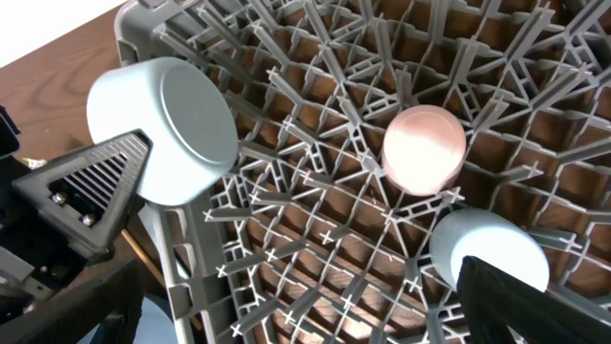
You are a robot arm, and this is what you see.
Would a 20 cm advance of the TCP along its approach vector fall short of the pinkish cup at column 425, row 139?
no
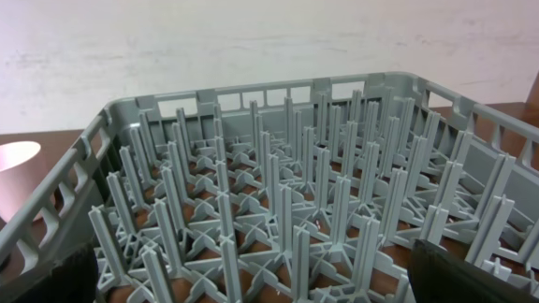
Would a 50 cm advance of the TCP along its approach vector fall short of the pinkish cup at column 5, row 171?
no
